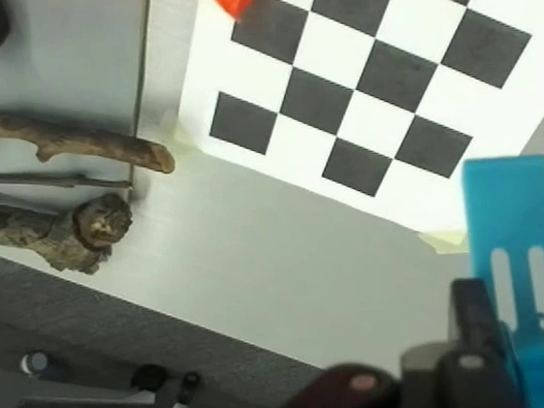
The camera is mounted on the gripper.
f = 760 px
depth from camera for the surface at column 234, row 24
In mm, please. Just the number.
468
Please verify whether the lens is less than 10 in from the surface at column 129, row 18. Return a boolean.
false
